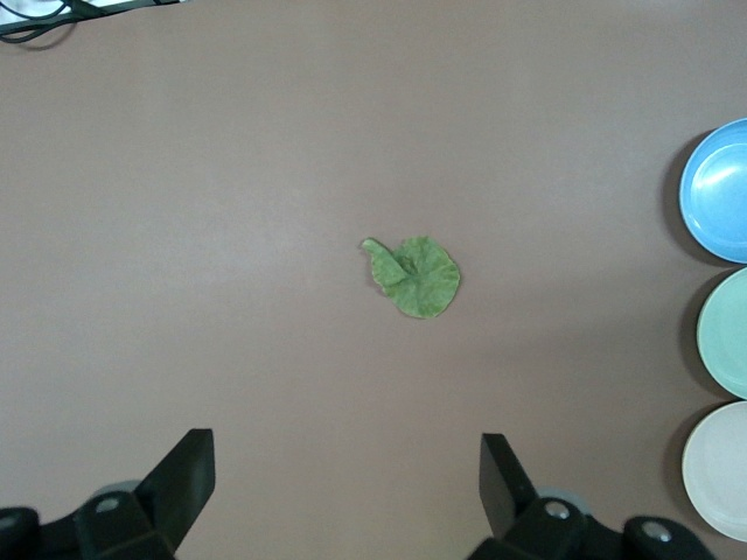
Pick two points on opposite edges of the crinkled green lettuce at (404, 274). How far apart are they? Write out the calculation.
True size ~ 10.4 cm
Opposite edges: (385, 294), (436, 243)
Apparent size = sqrt((436 - 385)**2 + (294 - 243)**2) = 72 px
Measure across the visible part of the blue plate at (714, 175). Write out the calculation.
True size ~ 16.3 cm
Opposite edges: (713, 133), (713, 252)
Apparent size = 252 - 133 = 119 px
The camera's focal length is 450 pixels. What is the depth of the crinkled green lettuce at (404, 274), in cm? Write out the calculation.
Depth = focal length * true size / apparent size = 450 * 10.4 / 72 = 65.0 cm
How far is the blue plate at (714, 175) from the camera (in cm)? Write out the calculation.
Depth = focal length * true size / apparent size = 450 * 16.3 / 119 = 61.6 cm
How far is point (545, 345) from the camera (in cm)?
65.6
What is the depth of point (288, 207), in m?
0.657
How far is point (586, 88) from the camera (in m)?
0.634
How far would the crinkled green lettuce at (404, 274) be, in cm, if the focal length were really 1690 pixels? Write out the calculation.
Depth = focal length * true size / apparent size = 1690 * 10.4 / 72 = 244.1 cm
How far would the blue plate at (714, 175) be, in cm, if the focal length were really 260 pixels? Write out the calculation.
Depth = focal length * true size / apparent size = 260 * 16.3 / 119 = 35.6 cm
